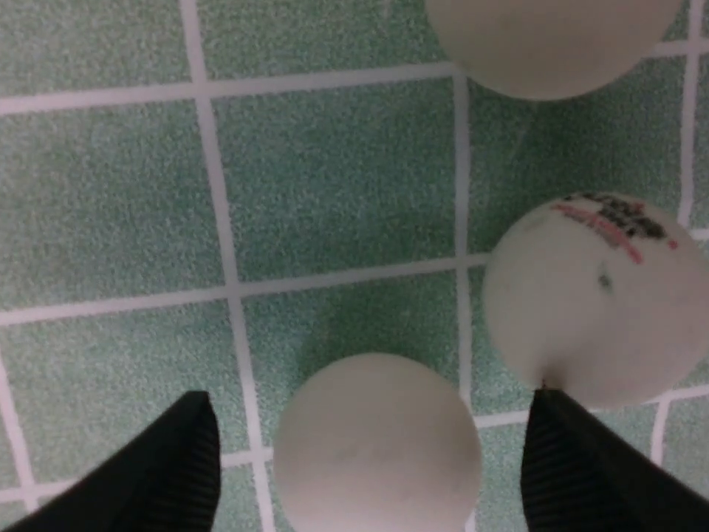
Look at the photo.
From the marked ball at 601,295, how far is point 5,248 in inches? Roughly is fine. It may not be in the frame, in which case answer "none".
4
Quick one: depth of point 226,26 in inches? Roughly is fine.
5
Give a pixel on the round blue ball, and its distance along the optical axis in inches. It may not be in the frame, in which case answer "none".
none
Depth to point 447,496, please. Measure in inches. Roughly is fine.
5
